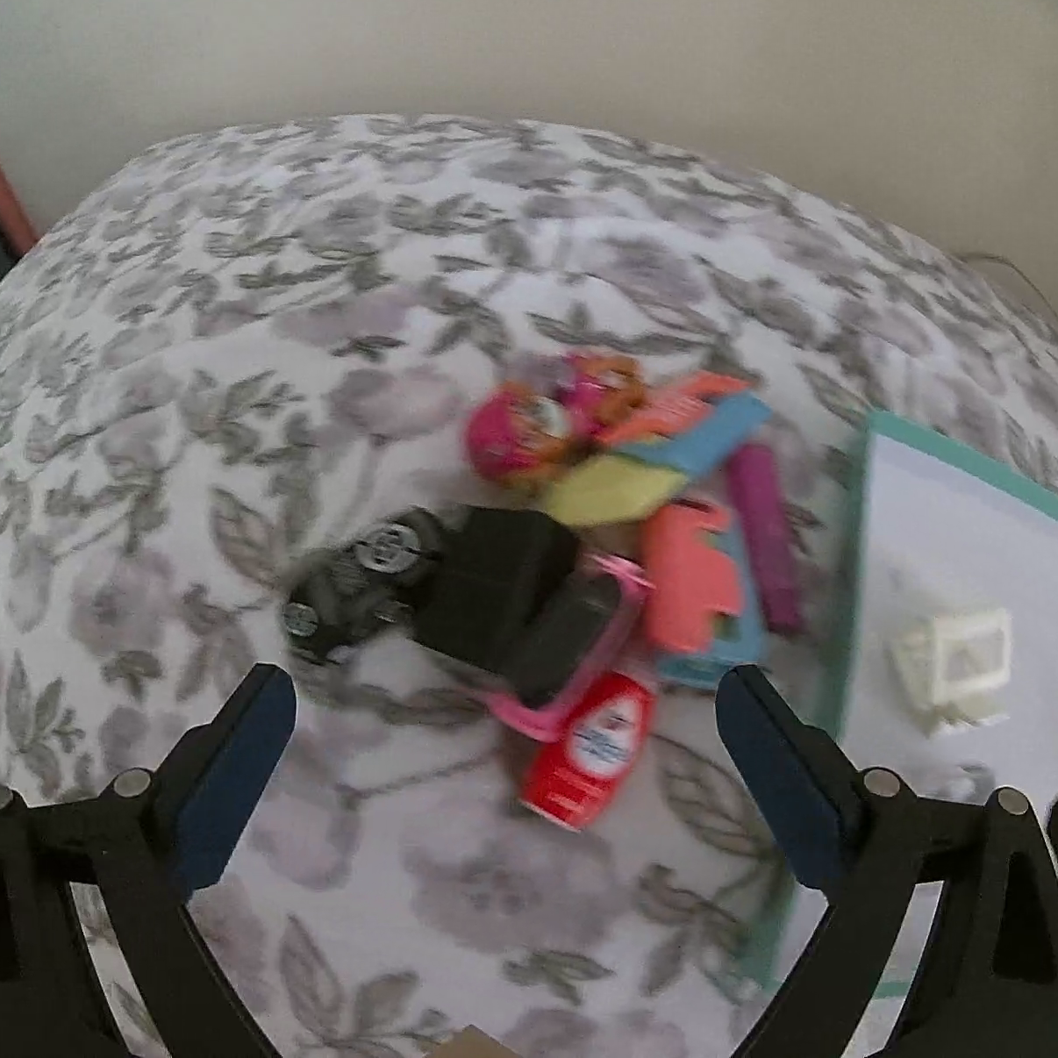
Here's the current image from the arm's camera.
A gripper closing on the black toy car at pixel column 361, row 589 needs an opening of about 1.3 inches.
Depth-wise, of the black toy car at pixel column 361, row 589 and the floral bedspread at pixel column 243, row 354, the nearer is the black toy car.
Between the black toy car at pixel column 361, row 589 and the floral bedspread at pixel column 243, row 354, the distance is 6.6 inches.
